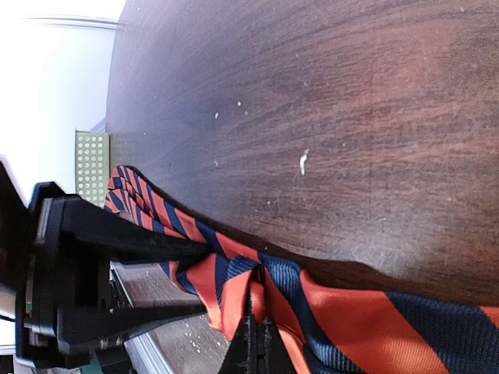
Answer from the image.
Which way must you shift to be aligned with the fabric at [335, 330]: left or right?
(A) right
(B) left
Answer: A
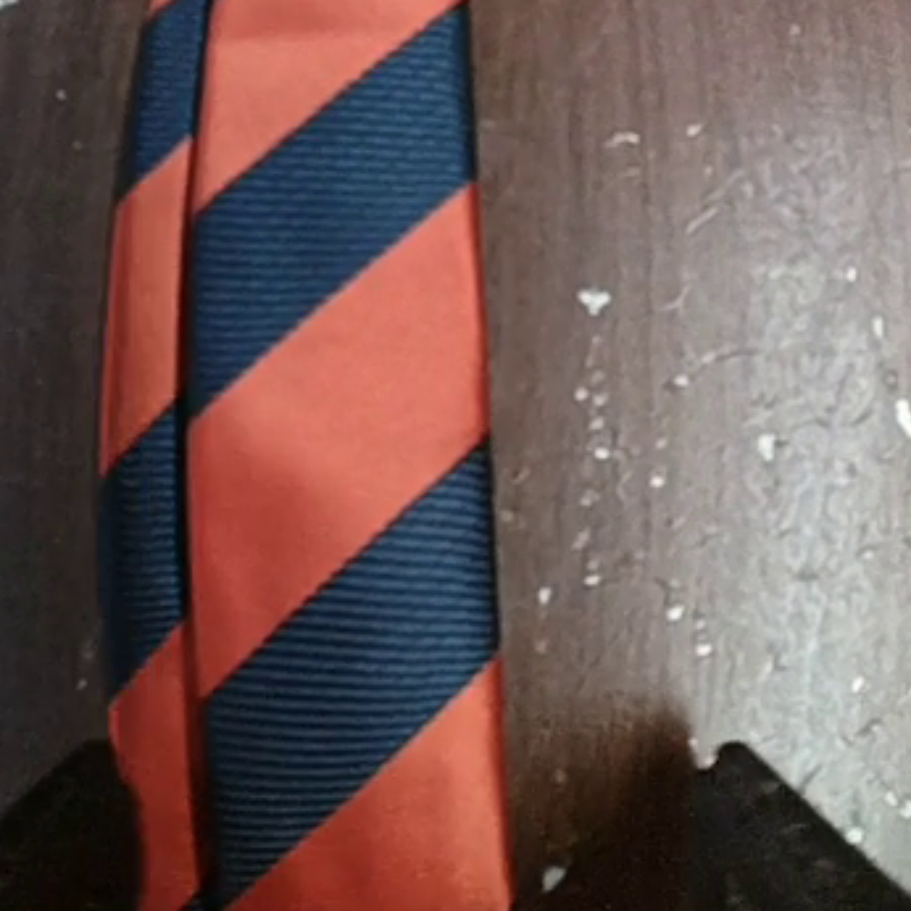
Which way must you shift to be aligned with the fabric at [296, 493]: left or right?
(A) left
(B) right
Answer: A
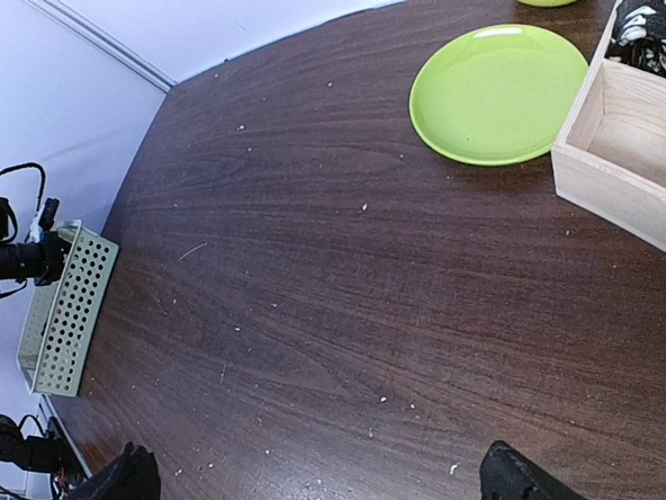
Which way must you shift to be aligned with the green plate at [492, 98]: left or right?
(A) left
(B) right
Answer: B
